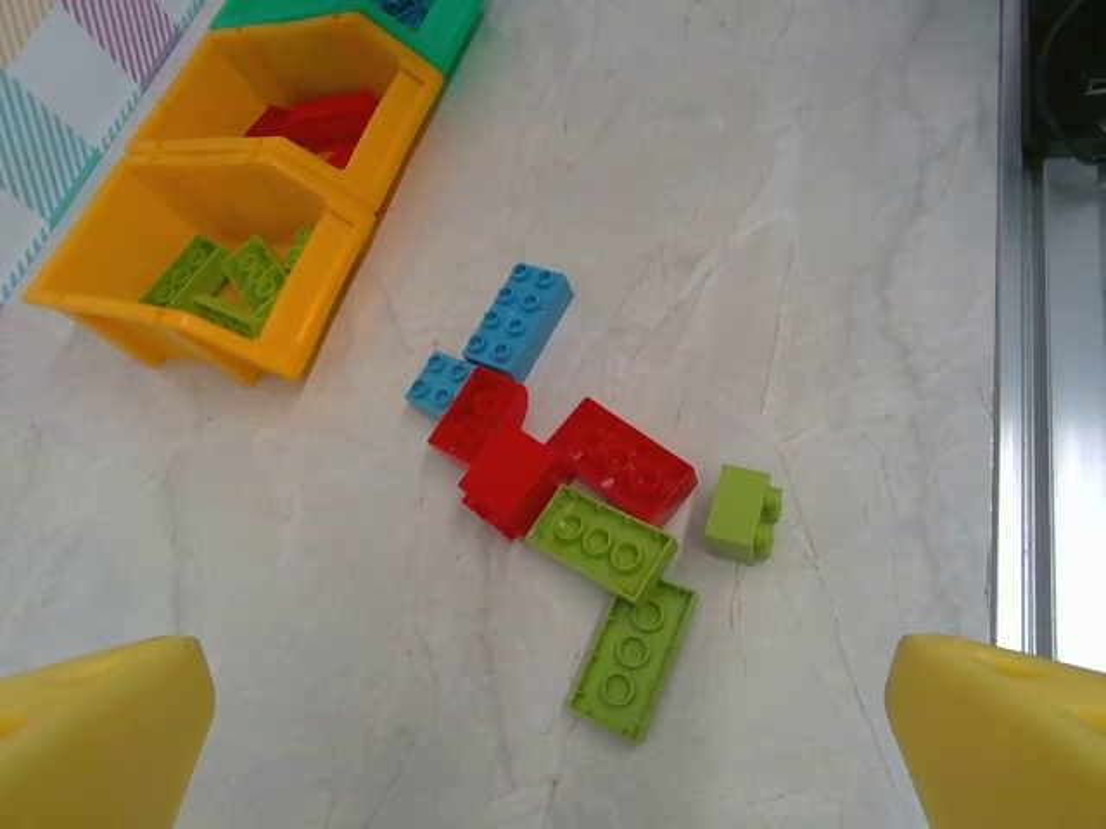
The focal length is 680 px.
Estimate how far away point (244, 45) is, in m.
0.481
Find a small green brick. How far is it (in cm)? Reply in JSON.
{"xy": [747, 505], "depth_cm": 26.9}
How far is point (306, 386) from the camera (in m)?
0.412
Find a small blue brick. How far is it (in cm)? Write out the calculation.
Location: (508, 341)
Edges: (492, 368), (548, 271)
Span in pixels = √((548 − 492)² + (368 − 271)²) = 112 px
Real span ≈ 6.2 cm
Distance from the camera = focal length × real span / span in pixels = 680 × 6.2 / 112 = 37.6 cm
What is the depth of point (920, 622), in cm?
26.0
